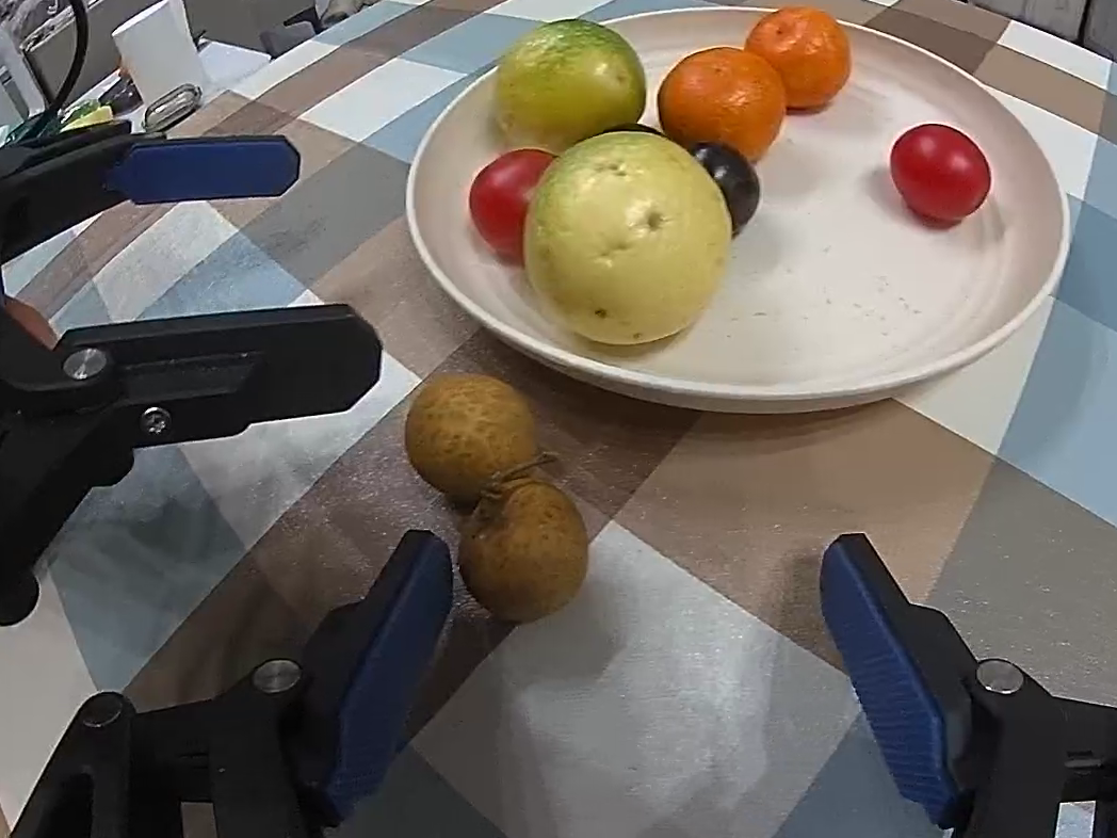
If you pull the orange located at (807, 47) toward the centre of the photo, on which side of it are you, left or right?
left
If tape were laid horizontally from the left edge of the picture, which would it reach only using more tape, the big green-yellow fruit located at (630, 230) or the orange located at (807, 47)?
the orange
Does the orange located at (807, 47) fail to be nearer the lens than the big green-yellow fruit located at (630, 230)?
yes
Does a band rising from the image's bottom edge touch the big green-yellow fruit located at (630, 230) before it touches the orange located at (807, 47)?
yes
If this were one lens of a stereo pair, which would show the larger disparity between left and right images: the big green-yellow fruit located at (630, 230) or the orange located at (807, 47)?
the big green-yellow fruit
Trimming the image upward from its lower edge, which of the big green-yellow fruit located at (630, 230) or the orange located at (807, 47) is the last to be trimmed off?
the orange
